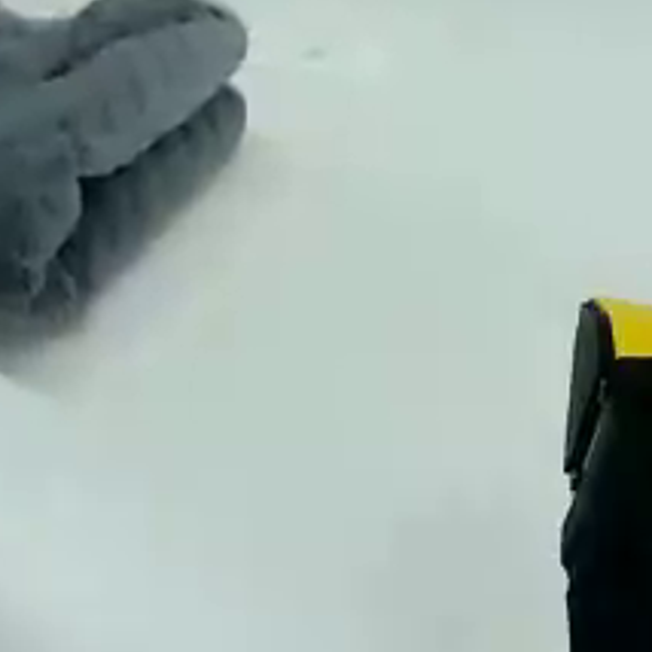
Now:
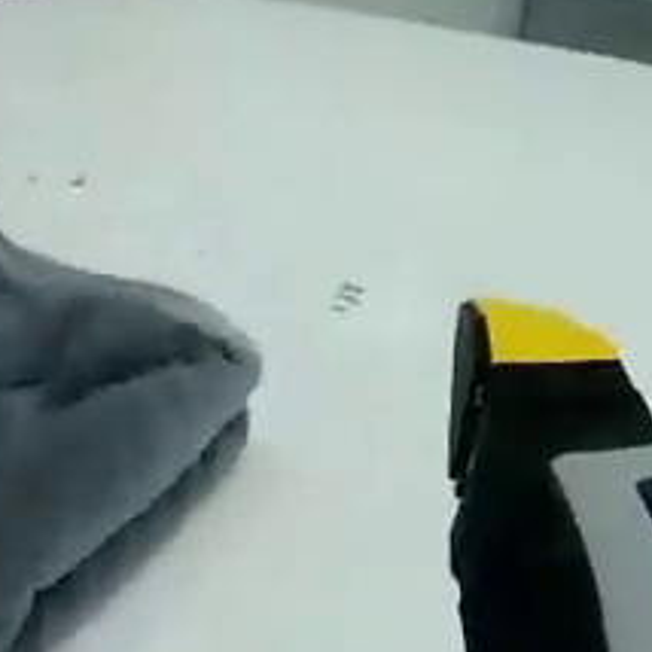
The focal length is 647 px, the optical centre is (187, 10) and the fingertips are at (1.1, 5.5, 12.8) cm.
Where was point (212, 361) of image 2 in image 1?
[206, 20]
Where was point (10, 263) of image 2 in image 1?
[22, 19]
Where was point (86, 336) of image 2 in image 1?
[95, 22]
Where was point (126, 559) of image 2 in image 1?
[154, 214]
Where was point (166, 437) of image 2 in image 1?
[178, 65]
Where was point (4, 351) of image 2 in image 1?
[28, 63]
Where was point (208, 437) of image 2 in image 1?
[215, 84]
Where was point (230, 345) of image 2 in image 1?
[219, 9]
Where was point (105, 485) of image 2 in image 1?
[133, 94]
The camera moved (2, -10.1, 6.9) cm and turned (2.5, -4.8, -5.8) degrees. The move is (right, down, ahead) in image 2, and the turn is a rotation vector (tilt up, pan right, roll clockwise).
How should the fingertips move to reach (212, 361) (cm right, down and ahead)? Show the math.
Match in image 1: (206, 20)
Lens distortion: too large to triangulate
Estimated depth ≈ 19.5 cm
Right of the camera ≈ 0.8 cm
Down from the camera ≈ 11.9 cm
From the fingertips = (right, down, depth) - fingertips = (0.8, 11.9, 19.5) - (1.1, 5.5, 12.8) = (-0.3, 6.4, 6.7) cm
Would the fingertips close on that exact spot? no
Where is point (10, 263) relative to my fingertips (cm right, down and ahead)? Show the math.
Match in image 1: (22, 19)
Lens distortion: too large to triangulate
Estimated depth ≈ 26.1 cm
Right of the camera ≈ -7.7 cm
Down from the camera ≈ 11.1 cm
From the fingertips = (right, down, depth) - fingertips = (-7.7, 11.1, 26.1) - (1.1, 5.5, 12.8) = (-8.8, 5.6, 13.3) cm
Would the fingertips close on that exact spot? no
